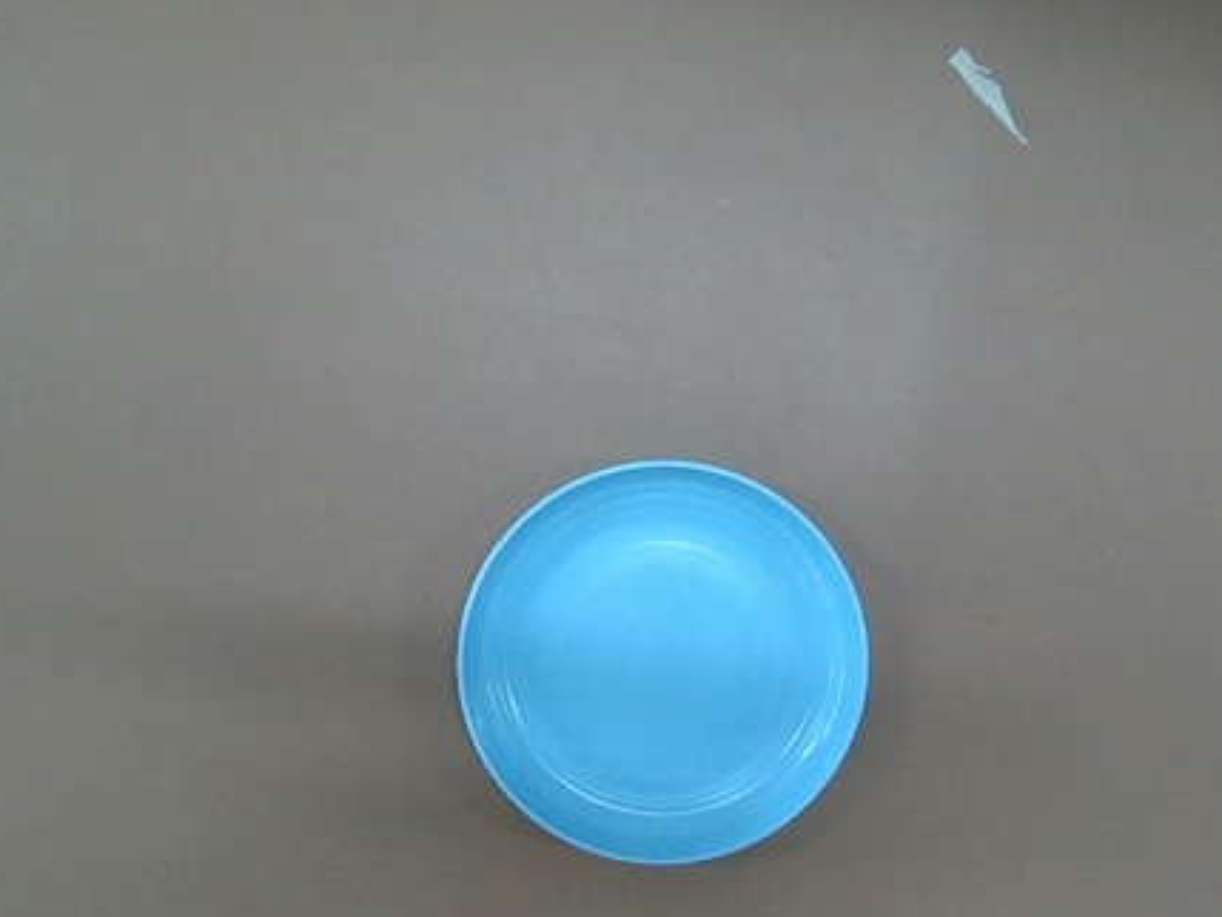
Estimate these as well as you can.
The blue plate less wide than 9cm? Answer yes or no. No.
